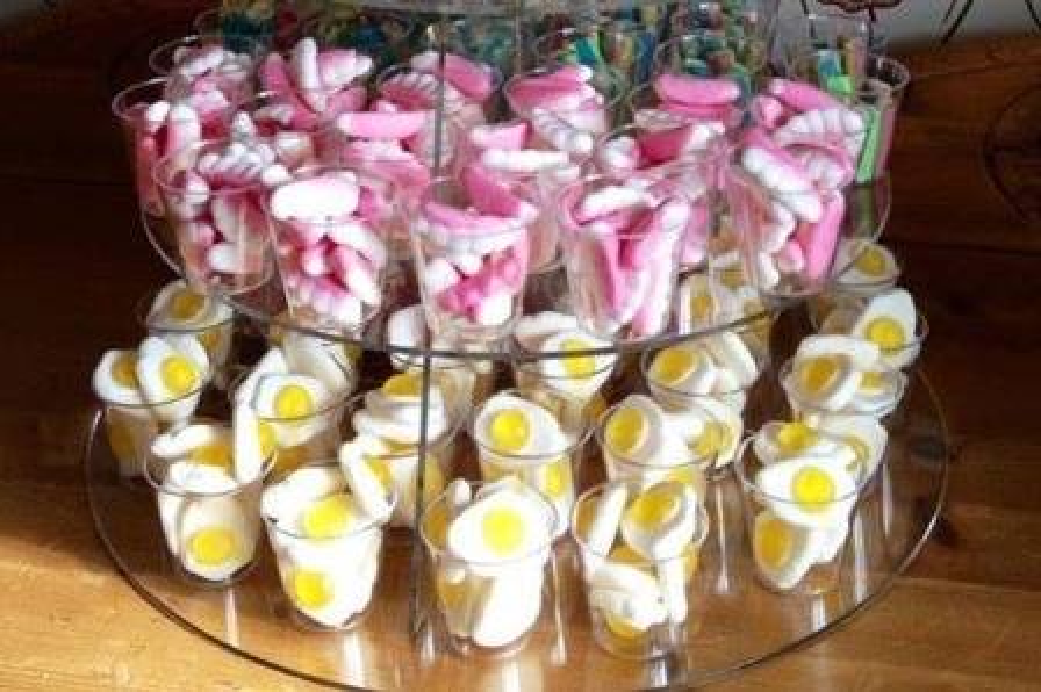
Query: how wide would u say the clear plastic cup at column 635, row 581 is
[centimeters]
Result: 5.0 cm
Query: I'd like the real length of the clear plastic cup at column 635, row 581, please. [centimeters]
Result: 7.8 cm
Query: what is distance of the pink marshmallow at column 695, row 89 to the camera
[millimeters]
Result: 1114 mm
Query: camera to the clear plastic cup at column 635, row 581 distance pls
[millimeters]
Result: 1096 mm
